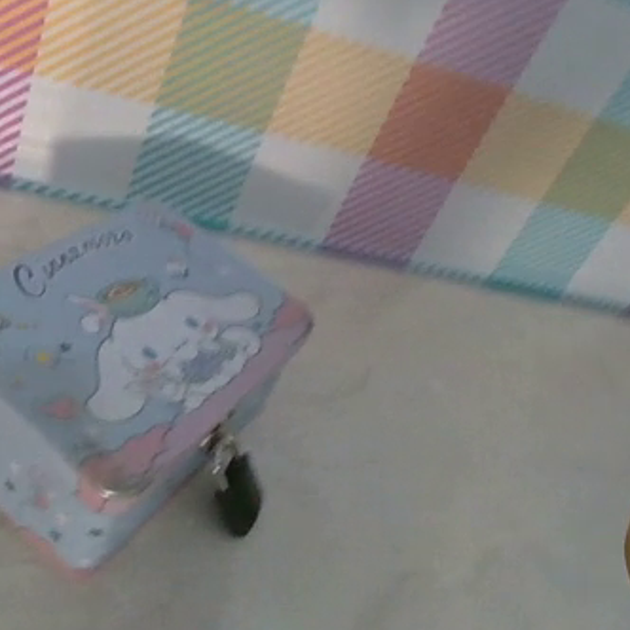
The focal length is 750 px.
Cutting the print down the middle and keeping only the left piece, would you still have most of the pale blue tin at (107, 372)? yes
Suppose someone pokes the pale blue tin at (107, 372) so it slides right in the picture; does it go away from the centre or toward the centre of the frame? toward the centre
